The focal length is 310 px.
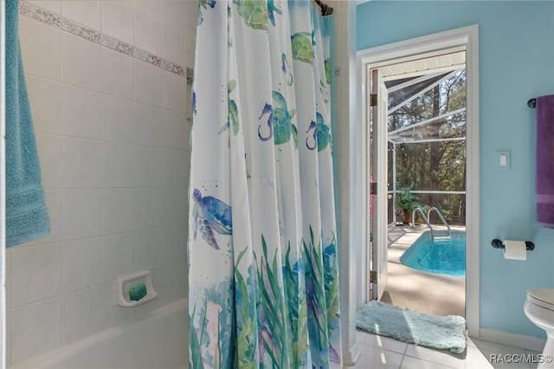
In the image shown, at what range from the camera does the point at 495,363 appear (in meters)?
1.85

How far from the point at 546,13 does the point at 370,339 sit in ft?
7.88

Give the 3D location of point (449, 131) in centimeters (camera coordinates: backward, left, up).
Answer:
(-659, -370, 114)

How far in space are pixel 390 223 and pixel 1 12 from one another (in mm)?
7475

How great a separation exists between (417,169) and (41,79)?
23.3 feet

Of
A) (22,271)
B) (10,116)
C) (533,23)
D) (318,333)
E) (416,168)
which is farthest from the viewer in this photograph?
(416,168)

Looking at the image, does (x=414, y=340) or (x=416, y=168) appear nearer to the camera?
(x=414, y=340)

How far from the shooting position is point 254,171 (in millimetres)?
1093

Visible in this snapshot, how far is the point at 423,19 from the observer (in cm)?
232

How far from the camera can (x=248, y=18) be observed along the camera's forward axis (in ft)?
3.54

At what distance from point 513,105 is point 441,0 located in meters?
0.94

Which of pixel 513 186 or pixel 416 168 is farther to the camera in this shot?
pixel 416 168

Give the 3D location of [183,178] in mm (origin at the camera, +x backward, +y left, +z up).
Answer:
(-1752, 531, 37)

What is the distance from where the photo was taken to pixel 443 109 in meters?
6.51

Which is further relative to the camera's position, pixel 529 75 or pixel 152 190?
pixel 529 75

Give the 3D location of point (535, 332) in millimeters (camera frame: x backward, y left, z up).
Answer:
(-1972, -1658, -947)

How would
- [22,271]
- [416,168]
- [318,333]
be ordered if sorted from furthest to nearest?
[416,168]
[318,333]
[22,271]

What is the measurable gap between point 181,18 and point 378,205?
214 centimetres

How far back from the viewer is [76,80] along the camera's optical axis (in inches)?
49.3

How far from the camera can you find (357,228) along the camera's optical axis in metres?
2.14

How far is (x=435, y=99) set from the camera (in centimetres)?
653

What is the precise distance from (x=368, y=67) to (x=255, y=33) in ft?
5.97

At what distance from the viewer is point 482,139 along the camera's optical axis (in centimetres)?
211
